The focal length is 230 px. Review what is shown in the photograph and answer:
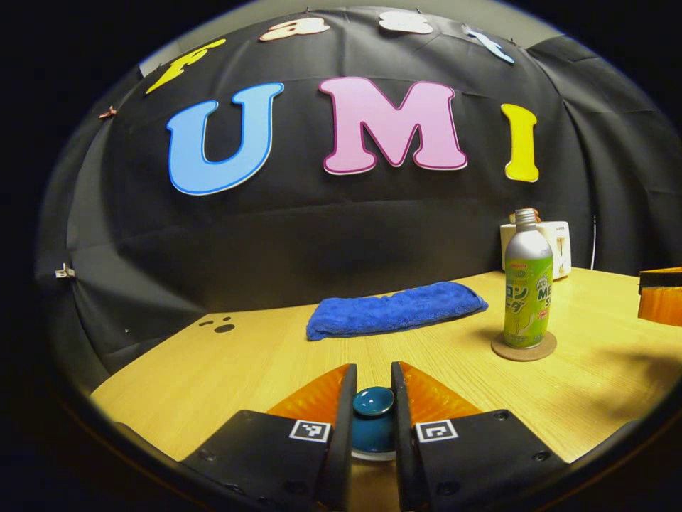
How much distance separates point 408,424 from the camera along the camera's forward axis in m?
0.066

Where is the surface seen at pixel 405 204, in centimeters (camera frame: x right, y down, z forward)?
(15.2, -14.3, 52.0)

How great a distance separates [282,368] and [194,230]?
1.461ft

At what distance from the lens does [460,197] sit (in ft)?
1.684

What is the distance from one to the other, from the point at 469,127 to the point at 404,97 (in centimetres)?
20.0

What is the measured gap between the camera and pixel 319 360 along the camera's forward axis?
1.032 ft

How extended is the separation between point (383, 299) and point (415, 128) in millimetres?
480

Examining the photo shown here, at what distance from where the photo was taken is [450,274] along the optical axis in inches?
22.61

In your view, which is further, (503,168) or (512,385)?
(503,168)

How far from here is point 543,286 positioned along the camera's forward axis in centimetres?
17.8

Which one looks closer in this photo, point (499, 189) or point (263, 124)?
point (263, 124)

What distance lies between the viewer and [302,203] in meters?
0.511

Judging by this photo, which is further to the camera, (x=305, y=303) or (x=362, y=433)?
(x=305, y=303)

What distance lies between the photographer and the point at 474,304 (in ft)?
1.173

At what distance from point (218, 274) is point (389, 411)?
581 mm

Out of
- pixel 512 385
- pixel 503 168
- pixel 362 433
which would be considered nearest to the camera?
pixel 362 433

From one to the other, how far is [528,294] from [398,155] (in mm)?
442

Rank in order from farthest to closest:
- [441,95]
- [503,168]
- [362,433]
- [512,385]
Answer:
[503,168] > [441,95] > [512,385] > [362,433]

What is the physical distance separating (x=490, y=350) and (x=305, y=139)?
0.581m

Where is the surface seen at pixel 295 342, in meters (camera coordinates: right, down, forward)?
(-0.090, 0.181, 0.393)

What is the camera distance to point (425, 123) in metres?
0.450

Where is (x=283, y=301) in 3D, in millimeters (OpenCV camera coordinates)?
(-157, 136, 584)

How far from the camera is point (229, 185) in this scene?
0.473m
